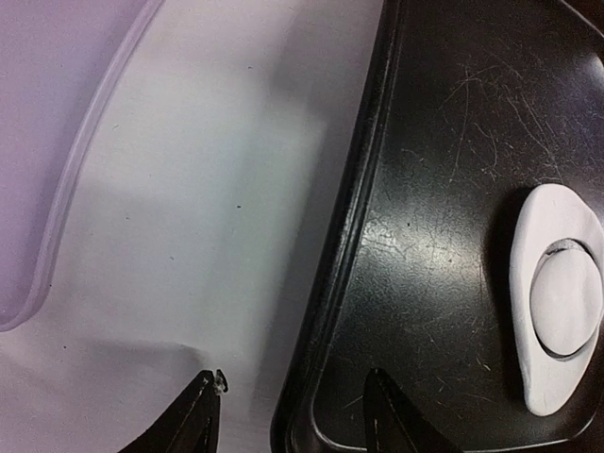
Work out how far the black tray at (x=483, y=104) is from the camera's viewpoint. (Unit: mm) Answer in JSON.
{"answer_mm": 130}

In tool terms, how much left/right and up/down until the tool tip points at the black tray (mm)? Answer in JSON. Count right and up as positive.
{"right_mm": 93, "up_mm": 83}

